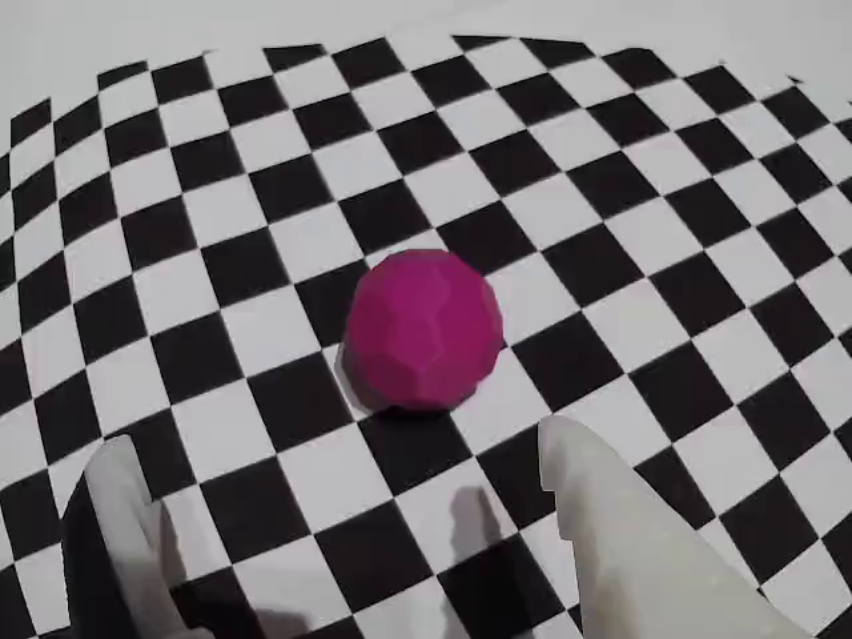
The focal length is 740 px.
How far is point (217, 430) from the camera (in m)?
0.16
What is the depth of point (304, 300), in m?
0.18
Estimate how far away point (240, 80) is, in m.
0.22
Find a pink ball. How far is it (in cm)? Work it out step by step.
Position in the image: (424, 326)
Edges: (424, 249), (424, 408)
Apparent size = 408 - 249 = 159 px
Real size: about 3.3 cm
Distance from the camera = focal length * real size / apparent size = 740 * 3.3 / 159 = 15.4 cm
